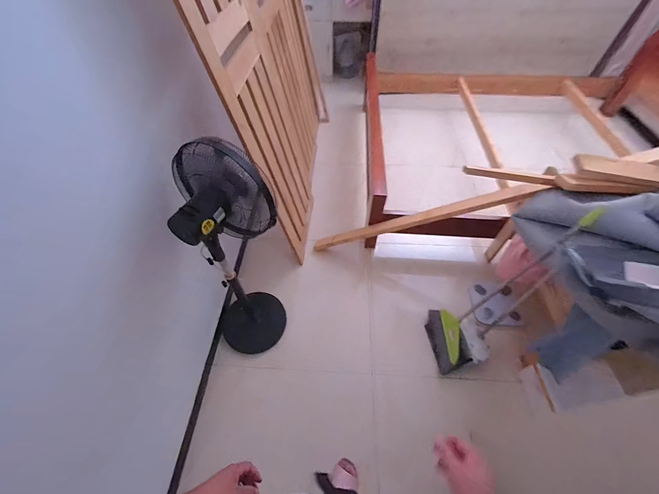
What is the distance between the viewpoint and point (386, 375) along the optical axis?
137.7cm

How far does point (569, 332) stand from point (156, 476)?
5.185ft

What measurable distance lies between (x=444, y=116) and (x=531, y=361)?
2.003 meters

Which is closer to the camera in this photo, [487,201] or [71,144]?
[71,144]

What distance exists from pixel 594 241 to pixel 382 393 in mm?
1023

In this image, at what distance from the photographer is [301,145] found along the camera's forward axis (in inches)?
64.94

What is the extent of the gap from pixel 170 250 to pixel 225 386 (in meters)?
0.667

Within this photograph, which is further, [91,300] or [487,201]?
[487,201]

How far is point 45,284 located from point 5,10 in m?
0.506

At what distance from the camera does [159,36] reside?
37.09 inches

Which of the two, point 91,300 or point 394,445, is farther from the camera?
point 394,445

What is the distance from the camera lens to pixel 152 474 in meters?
1.042

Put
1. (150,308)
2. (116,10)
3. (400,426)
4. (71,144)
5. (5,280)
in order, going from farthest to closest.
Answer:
(400,426)
(150,308)
(116,10)
(71,144)
(5,280)

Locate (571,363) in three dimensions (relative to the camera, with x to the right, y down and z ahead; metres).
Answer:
(0.858, 0.412, 1.020)

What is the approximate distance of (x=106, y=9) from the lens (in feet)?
2.363

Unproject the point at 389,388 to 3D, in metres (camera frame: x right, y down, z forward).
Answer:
(0.280, 0.663, 1.355)

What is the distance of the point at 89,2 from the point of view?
2.190ft

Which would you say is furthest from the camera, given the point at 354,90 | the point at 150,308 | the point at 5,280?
the point at 354,90

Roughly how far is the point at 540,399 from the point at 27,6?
6.012 ft

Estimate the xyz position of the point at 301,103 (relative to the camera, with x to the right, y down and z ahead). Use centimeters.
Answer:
(-17.4, -90.1, 180.9)

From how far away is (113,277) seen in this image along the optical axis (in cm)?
83.3

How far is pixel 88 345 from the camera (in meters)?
0.832

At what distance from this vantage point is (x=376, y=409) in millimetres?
1311
